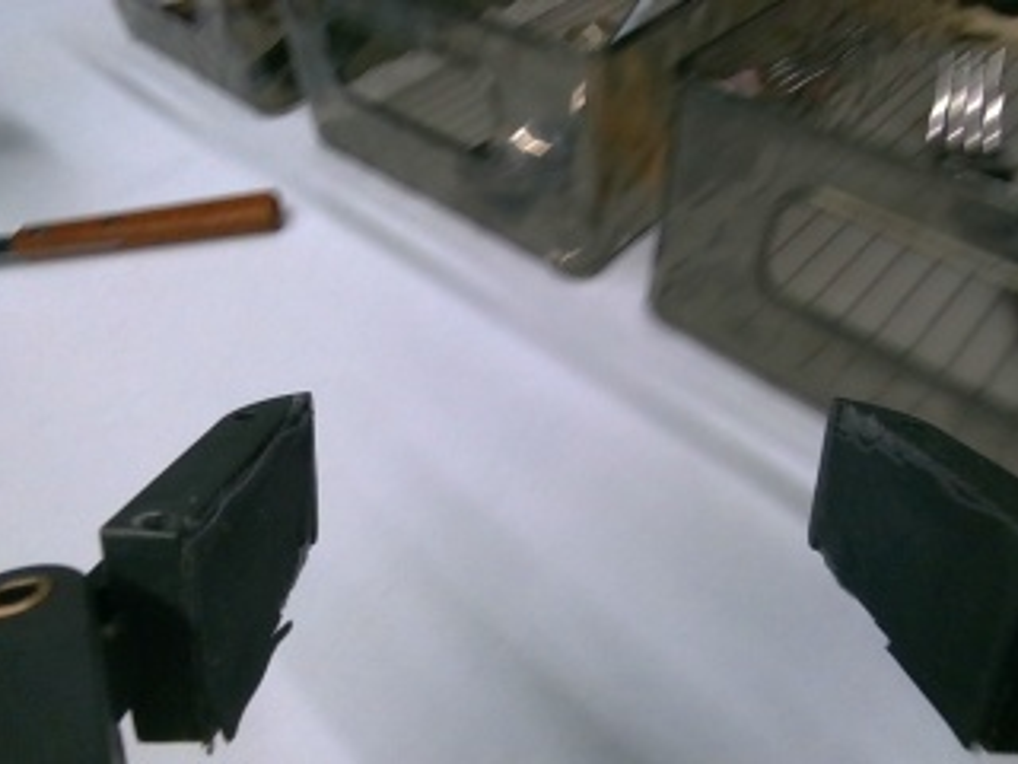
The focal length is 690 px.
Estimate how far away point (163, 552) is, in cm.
6.1
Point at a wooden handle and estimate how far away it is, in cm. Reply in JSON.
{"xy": [246, 214], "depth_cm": 25.2}
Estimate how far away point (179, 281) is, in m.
0.24
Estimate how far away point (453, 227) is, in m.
0.25
